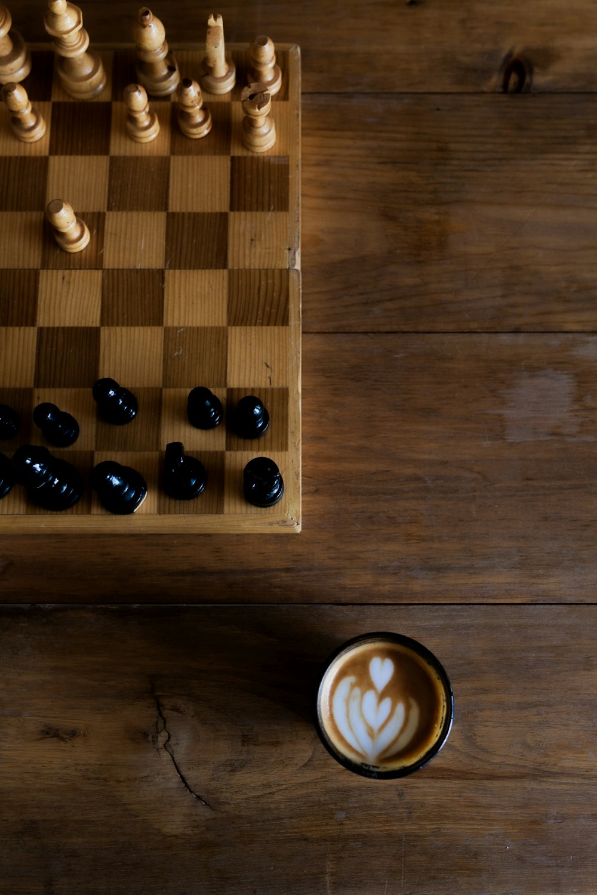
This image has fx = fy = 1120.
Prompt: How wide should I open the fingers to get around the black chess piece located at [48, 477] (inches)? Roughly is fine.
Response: Roughly 1 in.

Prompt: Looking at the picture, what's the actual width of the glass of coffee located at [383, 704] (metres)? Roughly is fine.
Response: About 0.08 m.

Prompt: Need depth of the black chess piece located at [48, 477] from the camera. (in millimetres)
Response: Somewhere near 647 mm.

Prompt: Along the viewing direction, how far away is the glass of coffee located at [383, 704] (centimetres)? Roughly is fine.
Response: The depth is 67 cm.

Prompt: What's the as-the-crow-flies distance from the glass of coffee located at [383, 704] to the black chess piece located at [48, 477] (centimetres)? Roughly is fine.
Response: The distance is about 24 cm.

